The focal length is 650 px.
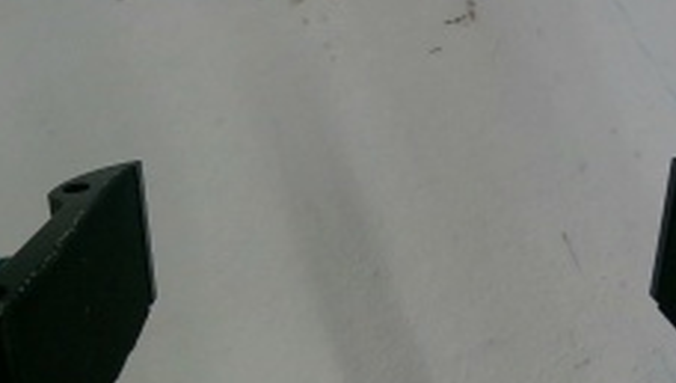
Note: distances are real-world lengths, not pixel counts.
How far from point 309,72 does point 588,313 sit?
13.5 cm

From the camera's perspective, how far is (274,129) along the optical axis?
9.44 inches

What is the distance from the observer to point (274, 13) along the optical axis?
9.68 inches

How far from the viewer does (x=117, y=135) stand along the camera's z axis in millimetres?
238

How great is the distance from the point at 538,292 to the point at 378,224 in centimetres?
6.3

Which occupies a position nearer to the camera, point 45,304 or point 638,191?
point 45,304

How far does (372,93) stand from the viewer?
24.3 cm

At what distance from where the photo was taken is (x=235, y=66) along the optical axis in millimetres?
243

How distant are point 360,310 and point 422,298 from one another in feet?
0.075

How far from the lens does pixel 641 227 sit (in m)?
0.239

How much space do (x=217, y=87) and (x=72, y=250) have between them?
0.562 feet

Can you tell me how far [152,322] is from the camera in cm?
22.9

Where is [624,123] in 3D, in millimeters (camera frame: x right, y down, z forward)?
(109, -26, 244)

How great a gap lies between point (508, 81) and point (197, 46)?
120 mm

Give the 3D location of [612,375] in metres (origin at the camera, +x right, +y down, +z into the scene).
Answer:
(0.097, 0.065, 0.232)

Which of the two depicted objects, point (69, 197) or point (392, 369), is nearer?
point (69, 197)

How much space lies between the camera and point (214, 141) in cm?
23.9

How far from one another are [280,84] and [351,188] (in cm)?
4.8

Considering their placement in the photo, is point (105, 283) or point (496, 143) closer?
point (105, 283)

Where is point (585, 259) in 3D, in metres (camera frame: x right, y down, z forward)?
(0.090, 0.025, 0.237)

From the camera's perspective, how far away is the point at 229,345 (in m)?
0.229
